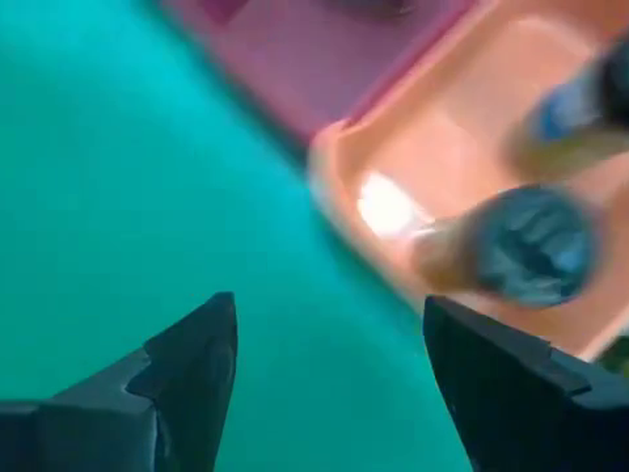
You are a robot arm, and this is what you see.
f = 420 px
Input: OK, so which way does the orange bin located at [409, 161] need to be slid to line up with the gripper, left or right in this view?
Output: left
Input: which direction in depth does the orange bin located at [409, 161] travel to get to the lid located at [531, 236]: farther from the camera or closer to it?
Output: closer
Input: Which sideways direction is away from the lid for the gripper, left or right?
Output: left
Input: quick one: in the image, would the orange bin located at [409, 161] go down or up to get to the lid?
Output: down
